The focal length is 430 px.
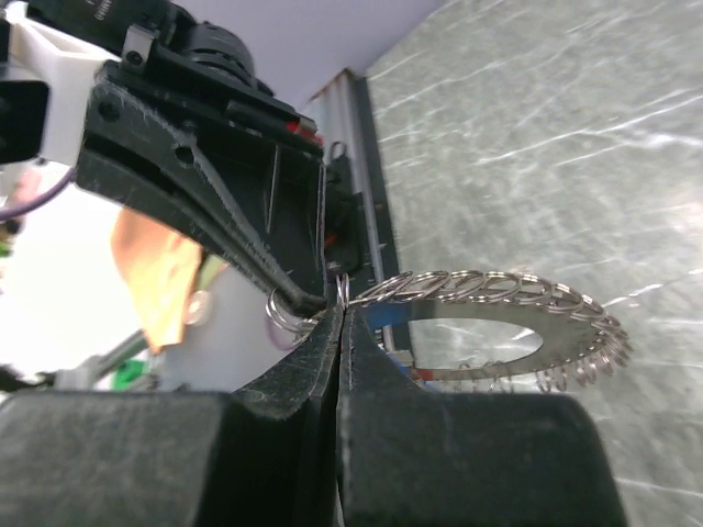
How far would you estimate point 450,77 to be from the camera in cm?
54.7

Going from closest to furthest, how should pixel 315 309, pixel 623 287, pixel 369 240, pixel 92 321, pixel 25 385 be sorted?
pixel 315 309, pixel 623 287, pixel 369 240, pixel 25 385, pixel 92 321

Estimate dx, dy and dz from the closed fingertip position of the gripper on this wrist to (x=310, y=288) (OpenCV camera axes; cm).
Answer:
(-1.4, -0.8, 2.1)

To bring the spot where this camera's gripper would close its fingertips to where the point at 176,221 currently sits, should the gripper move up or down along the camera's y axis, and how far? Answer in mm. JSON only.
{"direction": "up", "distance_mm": 36}

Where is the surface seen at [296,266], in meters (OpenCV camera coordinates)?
(-0.025, 0.002, 0.172)

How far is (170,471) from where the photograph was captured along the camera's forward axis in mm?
30

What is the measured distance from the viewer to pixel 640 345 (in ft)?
0.983

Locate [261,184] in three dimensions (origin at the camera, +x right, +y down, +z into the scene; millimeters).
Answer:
(-44, -34, 193)

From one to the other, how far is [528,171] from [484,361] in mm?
187

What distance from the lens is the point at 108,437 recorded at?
3.2cm

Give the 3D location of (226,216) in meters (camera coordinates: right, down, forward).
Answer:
(-0.053, -0.018, 0.173)

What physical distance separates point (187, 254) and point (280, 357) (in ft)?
1.231

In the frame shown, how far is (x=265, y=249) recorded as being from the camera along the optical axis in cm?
16.8

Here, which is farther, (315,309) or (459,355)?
(459,355)

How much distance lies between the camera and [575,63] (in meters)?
0.425

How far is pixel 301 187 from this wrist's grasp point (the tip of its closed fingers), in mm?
82

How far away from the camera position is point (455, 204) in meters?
0.463

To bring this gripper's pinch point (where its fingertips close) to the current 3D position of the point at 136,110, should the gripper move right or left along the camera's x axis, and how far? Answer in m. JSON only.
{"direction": "left", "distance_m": 0.082}

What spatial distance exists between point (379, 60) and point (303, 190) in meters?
0.554

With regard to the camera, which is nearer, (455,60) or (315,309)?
(315,309)

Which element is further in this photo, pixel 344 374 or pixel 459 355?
pixel 459 355

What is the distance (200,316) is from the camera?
72.9 cm

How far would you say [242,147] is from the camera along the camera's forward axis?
19.2 centimetres

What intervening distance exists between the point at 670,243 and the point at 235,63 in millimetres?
320

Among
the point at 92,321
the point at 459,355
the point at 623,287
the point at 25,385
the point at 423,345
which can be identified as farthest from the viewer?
the point at 92,321

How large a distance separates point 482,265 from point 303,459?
0.380 meters

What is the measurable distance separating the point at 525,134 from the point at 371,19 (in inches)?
14.27
